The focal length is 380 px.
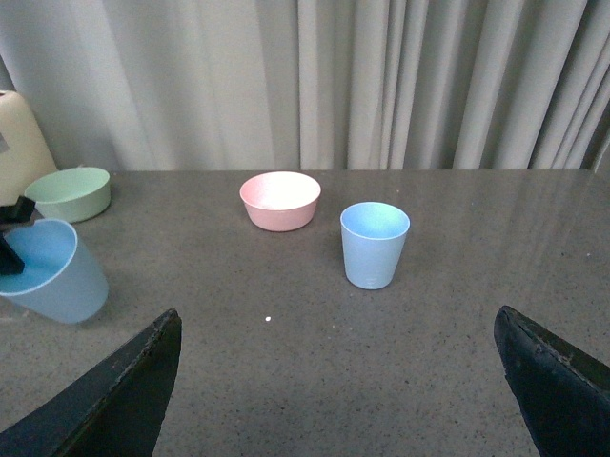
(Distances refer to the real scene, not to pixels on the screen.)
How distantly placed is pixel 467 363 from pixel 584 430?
0.325m

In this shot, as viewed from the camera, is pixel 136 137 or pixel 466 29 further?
pixel 136 137

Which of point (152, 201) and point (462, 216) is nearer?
point (462, 216)

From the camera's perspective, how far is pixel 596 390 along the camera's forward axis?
0.227 feet

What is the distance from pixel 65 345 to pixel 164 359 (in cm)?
37.6

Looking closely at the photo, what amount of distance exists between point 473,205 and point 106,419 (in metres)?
0.665

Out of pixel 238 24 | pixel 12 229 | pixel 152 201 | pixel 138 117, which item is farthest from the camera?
pixel 138 117

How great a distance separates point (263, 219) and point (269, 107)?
0.811ft

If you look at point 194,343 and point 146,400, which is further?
point 194,343

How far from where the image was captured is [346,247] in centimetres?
44.2

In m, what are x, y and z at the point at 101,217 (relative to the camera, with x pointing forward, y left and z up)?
(0.610, 0.329, 0.025)

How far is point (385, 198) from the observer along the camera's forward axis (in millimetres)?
666

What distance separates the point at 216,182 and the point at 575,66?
64.3cm

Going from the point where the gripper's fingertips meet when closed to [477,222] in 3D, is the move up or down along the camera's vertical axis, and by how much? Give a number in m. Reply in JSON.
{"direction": "up", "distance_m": 0.039}

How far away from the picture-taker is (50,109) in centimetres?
71.0

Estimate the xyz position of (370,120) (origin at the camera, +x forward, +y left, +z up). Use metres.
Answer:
(0.671, -0.115, 0.200)

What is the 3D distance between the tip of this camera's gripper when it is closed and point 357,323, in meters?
0.324

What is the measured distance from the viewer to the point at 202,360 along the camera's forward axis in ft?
1.213

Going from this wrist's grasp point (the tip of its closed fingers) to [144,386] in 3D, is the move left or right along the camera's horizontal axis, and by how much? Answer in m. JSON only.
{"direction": "left", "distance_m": 0.042}

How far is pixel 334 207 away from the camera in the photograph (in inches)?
25.12

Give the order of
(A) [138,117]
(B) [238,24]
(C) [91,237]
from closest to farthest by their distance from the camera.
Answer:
(C) [91,237], (B) [238,24], (A) [138,117]

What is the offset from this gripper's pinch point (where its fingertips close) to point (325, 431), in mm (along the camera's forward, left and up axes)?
(209, -9, -141)

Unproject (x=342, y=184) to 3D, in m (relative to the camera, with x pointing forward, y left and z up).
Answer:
(0.717, -0.070, 0.092)

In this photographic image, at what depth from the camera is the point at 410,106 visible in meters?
0.660

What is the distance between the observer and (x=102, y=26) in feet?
2.005

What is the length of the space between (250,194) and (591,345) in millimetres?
474

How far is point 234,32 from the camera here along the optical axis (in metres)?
0.617
